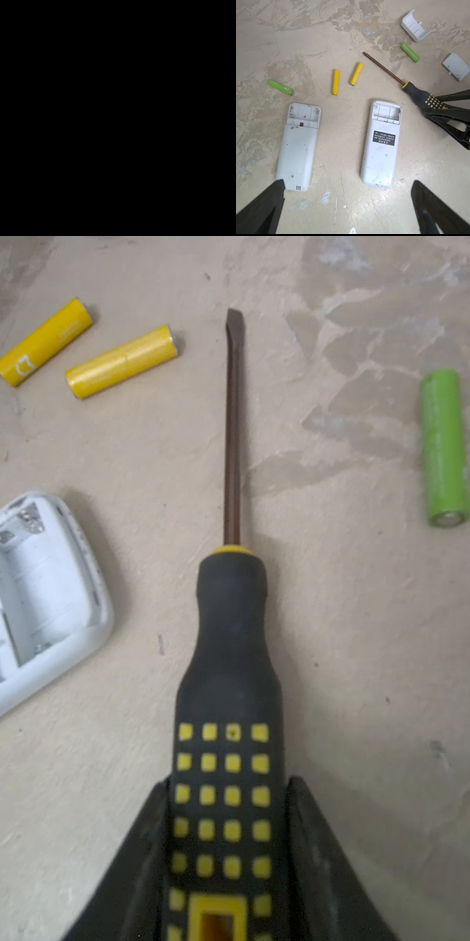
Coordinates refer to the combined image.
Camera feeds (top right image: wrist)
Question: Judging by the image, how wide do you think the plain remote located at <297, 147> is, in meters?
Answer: 0.054 meters

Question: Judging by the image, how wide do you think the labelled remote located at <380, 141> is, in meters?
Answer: 0.054 meters

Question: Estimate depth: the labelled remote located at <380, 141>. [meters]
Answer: 0.220 meters

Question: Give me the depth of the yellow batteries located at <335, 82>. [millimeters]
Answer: 237 millimeters

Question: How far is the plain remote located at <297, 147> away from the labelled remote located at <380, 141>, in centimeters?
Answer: 13.5 centimeters

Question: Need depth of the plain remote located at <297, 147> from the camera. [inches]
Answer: 8.2 inches

